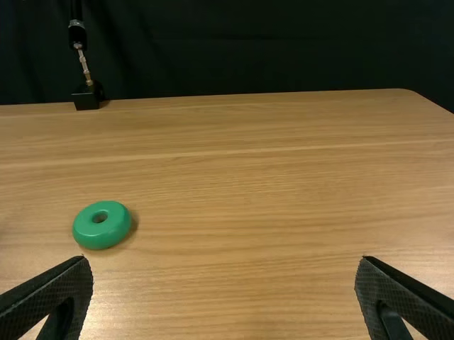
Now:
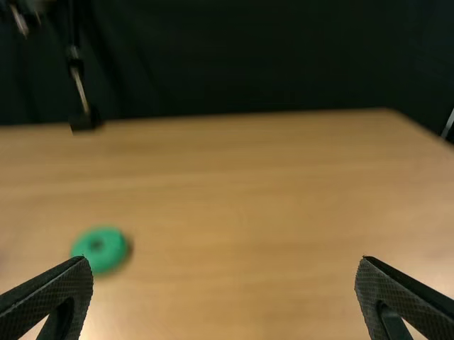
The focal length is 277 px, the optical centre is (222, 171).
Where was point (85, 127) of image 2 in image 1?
[89, 104]
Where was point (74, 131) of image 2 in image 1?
[77, 106]
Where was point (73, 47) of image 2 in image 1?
[75, 21]
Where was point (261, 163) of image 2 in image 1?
[271, 140]
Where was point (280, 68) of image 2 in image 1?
[291, 45]
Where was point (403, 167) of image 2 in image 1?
[420, 146]
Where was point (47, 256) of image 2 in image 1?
[49, 229]
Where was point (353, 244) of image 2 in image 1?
[369, 222]
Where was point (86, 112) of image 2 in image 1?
[90, 86]
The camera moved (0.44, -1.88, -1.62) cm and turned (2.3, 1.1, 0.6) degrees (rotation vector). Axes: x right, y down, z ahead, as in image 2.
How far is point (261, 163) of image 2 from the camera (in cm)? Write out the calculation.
Same point in image 1: (271, 140)
Lens distortion: small
Without the rotation = (271, 140) rotated by (-2.3, -1.1, -0.6) degrees = (265, 151)
Parallax in y = 151 − 163 = -12 px
Pixels from centre = 151 − 171 = -20 px
Depth = (focal length × move down − pixels from centre × move ahead) / parallax = (277 × (-1.88) − (-20) × (-1.62)) / (-12) = (-520.76 − 32.4) / (-12) = -553.16 / (-12) = 46.1 cm
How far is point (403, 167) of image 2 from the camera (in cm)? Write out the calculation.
Same point in image 1: (420, 146)
Lens distortion: small
Without the rotation = (420, 146) rotated by (-2.3, -1.1, -0.6) degrees = (411, 155)
Parallax in y = 155 − 167 = -12 px
Pixels from centre = 155 − 171 = -16 px
Depth = (focal length × move down − pixels from centre × move ahead) / parallax = (277 × (-1.88) − (-16) × (-1.62)) / (-12) = (-520.76 − 25.92) / (-12) = -546.68 / (-12) = 45.6 cm
